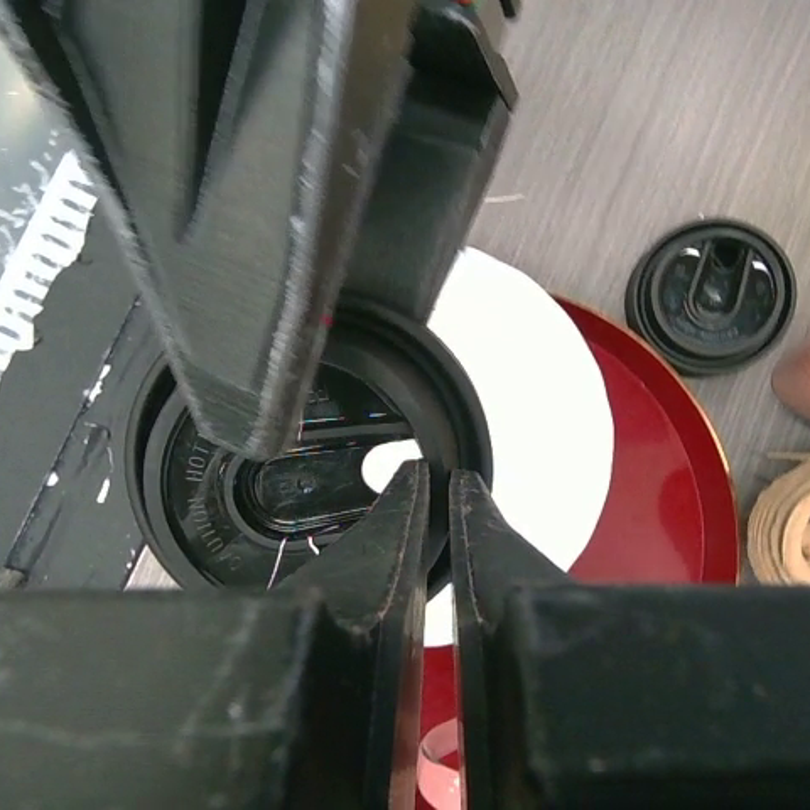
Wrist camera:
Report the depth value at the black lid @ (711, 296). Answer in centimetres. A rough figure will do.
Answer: 36 cm
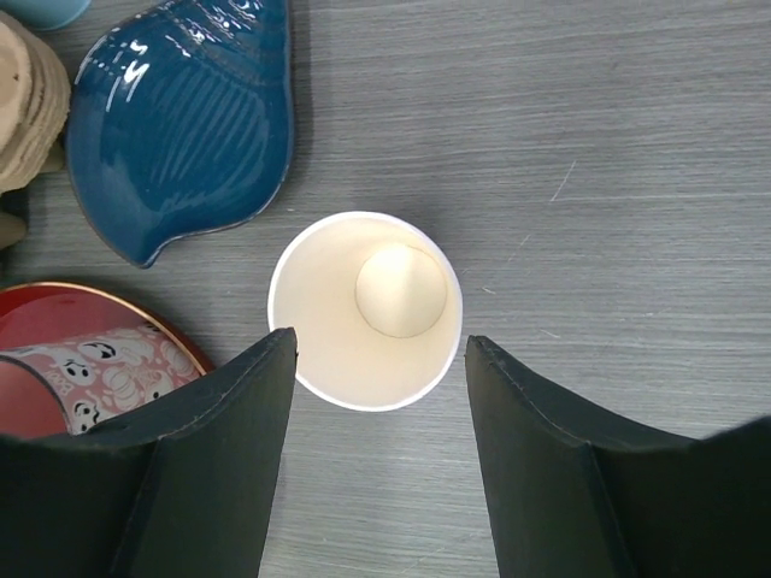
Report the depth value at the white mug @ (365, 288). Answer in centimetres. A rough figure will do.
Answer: 31 cm
